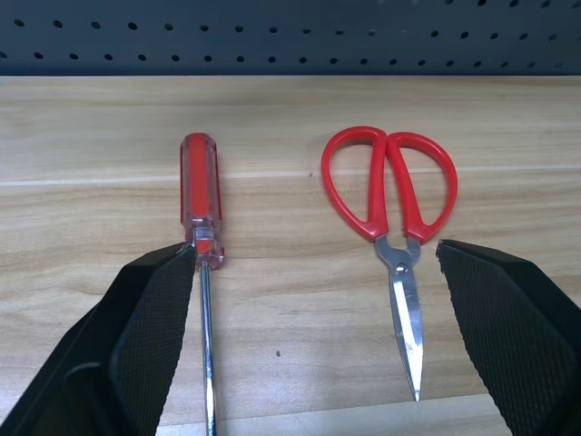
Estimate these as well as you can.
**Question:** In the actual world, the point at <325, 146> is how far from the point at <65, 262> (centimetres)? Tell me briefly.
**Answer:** Somewhere around 17.8 centimeters.

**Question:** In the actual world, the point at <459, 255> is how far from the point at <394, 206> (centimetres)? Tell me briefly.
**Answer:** Somewhere around 14.2 centimeters.

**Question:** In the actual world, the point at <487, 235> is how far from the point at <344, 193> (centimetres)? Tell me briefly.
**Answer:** Somewhere around 9.3 centimeters.

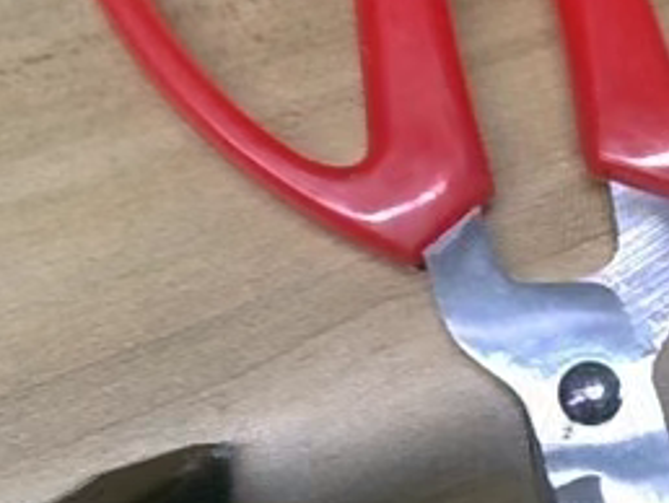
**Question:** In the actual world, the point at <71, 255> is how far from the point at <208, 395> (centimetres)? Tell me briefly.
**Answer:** Somewhere around 2.3 centimeters.

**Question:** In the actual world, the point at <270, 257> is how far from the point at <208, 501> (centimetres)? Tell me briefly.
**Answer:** Somewhere around 3.0 centimeters.

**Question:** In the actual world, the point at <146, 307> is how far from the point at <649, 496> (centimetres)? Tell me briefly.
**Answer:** Somewhere around 5.7 centimeters.

